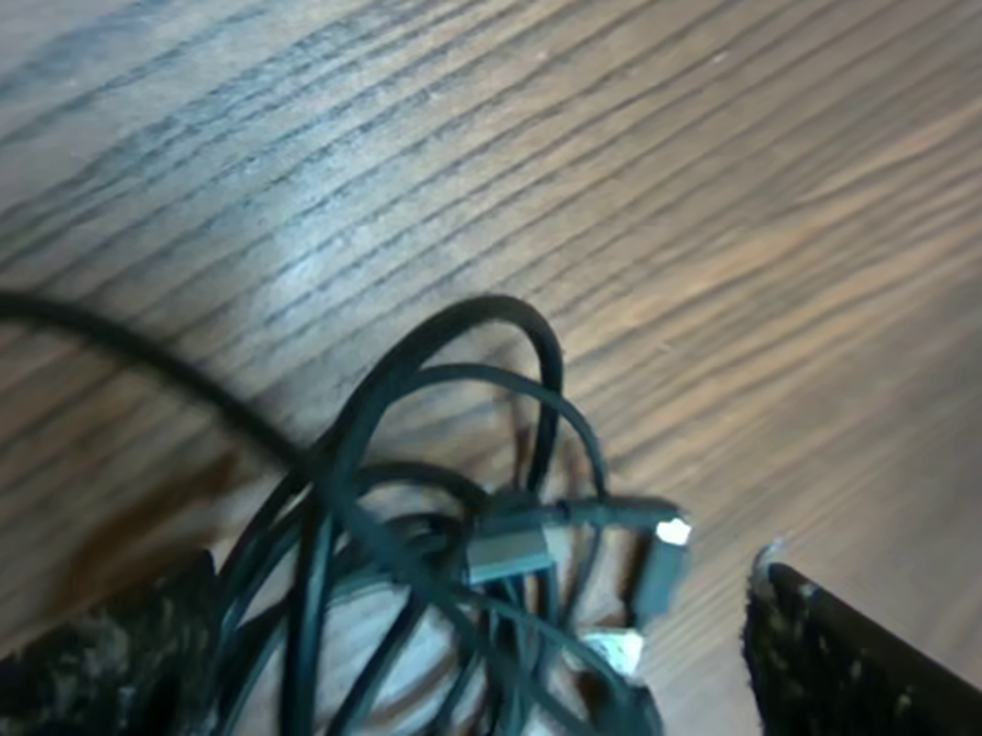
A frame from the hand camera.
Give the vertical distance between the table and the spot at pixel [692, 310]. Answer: 0.0 centimeters
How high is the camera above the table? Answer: 16.2 centimeters
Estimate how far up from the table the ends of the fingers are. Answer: 7.7 centimeters
